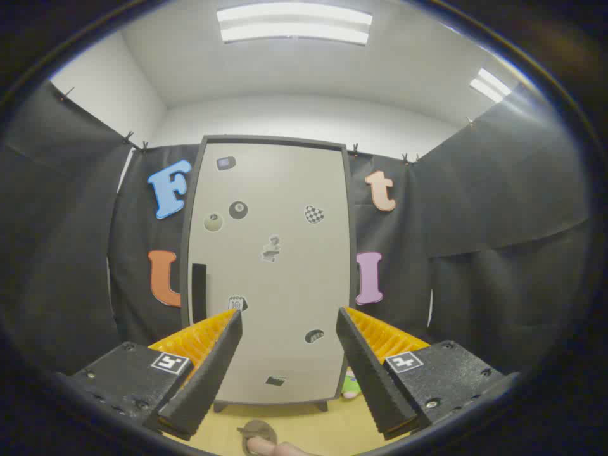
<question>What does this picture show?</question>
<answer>A fisheye view shows a gripper in front of a pale cabinet with stickers on its door, with colorful letters hung on dark curtains at either side.</answer>
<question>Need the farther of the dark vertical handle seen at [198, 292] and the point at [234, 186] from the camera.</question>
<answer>The point at [234, 186] is farther.</answer>
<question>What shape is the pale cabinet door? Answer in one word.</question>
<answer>Rectangular</answer>
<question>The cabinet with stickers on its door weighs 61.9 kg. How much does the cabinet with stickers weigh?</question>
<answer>61.9 kg</answer>
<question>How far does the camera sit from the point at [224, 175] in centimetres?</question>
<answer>About 44.9 cm.</answer>
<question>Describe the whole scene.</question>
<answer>A pale cabinet with a dark frame and a dark vertical handle stands in front of black curtains, with several stickers scattered over its door. Large colorful letters hang on the curtains to the left and right, and ceiling lights shine above. Two gripper fingers with orange parts reach in from the bottom, and part of a person's hand is visible at the bottom edge.</answer>
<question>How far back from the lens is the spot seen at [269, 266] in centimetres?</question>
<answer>Maybe 41.7 cm.</answer>
